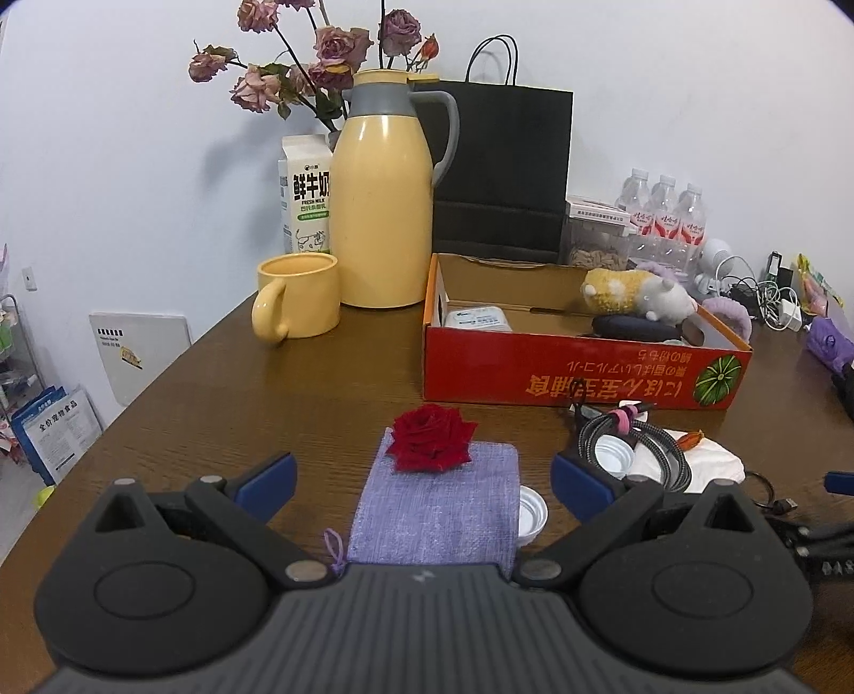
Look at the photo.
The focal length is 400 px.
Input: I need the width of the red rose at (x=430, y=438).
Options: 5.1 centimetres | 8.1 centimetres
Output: 5.1 centimetres
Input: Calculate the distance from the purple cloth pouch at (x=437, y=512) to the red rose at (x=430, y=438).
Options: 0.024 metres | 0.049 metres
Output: 0.049 metres
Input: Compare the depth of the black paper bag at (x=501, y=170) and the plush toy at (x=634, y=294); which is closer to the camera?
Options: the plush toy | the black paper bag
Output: the plush toy
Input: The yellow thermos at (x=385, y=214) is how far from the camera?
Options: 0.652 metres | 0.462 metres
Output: 0.462 metres
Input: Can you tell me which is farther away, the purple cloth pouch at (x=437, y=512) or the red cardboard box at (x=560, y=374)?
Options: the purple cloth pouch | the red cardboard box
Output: the red cardboard box
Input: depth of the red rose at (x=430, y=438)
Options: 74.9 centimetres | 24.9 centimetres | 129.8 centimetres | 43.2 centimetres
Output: 24.9 centimetres
